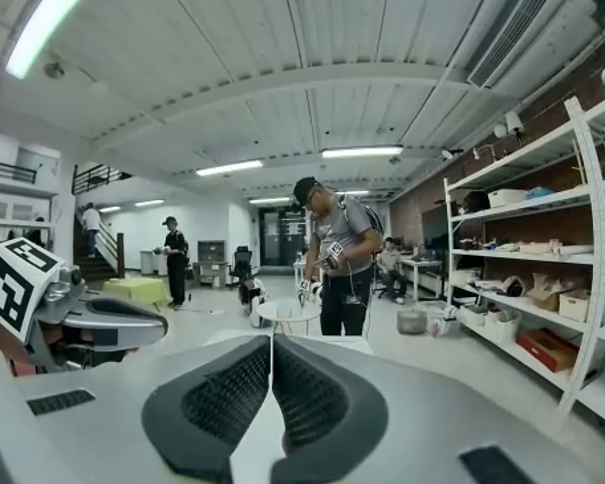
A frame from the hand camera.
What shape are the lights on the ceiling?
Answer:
They are long, narrow strips.
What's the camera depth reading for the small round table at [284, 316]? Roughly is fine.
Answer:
about 1.4 metres
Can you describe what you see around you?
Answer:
I'm in a large indoor workspace with a white ceiling, a staircase on the left and stocked white shelves on the right. A person in a grey shirt and dark cap stands at a small white table ahead, and other people are farther back. Dark, textured gripper fingers are close to my camera at the bottom.
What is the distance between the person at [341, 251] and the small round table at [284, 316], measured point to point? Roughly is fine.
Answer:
about 0.6 metres
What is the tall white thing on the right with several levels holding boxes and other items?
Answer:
A shelving unit
